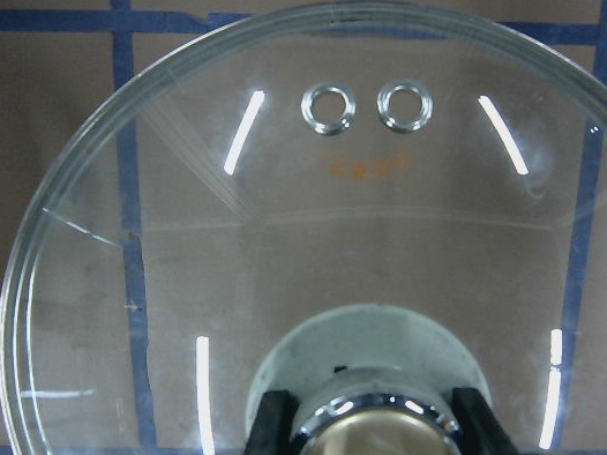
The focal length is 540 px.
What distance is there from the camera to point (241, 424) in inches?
12.35

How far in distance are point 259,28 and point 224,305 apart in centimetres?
16.5

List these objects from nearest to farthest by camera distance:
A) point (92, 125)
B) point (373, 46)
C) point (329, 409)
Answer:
1. point (329, 409)
2. point (92, 125)
3. point (373, 46)

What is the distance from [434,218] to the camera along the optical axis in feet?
0.93

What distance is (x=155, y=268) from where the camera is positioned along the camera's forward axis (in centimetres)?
29.1

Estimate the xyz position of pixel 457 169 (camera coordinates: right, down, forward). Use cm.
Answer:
(7.9, -3.0, 27.0)

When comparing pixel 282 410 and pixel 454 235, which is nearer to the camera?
pixel 282 410

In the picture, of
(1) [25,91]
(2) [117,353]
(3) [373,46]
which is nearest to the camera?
(3) [373,46]

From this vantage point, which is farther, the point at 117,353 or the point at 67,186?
the point at 117,353

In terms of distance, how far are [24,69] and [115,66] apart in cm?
4.4

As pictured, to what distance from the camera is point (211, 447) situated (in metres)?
0.32

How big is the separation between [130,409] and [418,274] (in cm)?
17.7

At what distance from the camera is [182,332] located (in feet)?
0.98

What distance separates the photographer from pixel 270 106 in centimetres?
25.5

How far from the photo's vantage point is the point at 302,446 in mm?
131

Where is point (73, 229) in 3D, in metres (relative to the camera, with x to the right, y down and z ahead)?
(-0.111, 0.001, 0.265)

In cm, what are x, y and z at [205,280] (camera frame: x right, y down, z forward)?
(-5.3, 2.8, 29.3)

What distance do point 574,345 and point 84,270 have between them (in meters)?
0.27

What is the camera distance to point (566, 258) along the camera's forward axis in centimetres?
28.9

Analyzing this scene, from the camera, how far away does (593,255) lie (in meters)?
0.29

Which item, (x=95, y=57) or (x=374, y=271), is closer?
(x=95, y=57)

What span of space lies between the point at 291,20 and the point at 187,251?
0.15 meters

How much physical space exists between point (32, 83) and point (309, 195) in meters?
0.15
